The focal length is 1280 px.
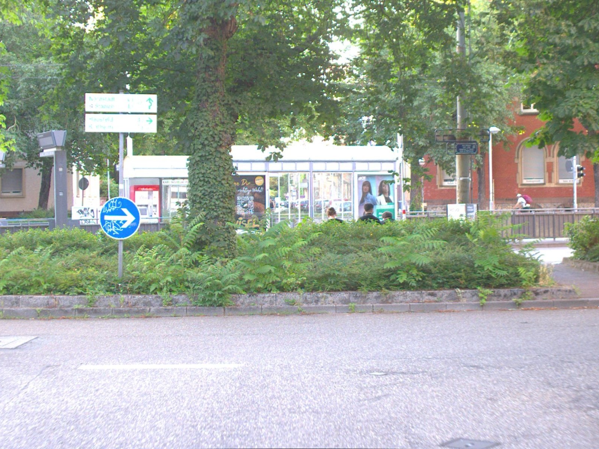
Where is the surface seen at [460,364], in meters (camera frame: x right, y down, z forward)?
(1.46, 1.26, 11.64)

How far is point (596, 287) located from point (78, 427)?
13005mm

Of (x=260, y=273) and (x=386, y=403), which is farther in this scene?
(x=260, y=273)

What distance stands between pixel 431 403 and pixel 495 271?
8.84 m

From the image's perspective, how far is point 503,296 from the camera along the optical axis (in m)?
17.8

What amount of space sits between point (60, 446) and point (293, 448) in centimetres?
141

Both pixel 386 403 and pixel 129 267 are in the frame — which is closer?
pixel 386 403

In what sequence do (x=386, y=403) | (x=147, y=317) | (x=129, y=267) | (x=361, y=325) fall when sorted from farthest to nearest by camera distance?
(x=129, y=267), (x=147, y=317), (x=361, y=325), (x=386, y=403)

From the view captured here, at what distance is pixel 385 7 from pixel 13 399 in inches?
506

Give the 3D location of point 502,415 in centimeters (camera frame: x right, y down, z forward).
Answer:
(141, 132, 889)

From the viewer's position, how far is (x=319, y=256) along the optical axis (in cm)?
1815

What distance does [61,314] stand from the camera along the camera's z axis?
17550mm

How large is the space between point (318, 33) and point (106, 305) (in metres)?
7.07

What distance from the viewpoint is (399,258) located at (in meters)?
19.1

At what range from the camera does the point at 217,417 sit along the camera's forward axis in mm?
8843

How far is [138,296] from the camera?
58.0ft

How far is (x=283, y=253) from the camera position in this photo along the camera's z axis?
702 inches

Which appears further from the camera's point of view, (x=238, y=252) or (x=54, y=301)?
(x=238, y=252)

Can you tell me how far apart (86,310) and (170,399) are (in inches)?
317

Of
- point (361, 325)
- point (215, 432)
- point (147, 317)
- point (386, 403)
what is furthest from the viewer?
point (147, 317)

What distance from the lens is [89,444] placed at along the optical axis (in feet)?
26.0

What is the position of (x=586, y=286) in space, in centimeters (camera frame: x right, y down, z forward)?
(450, 96, 2010)

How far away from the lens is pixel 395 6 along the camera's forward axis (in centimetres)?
2366
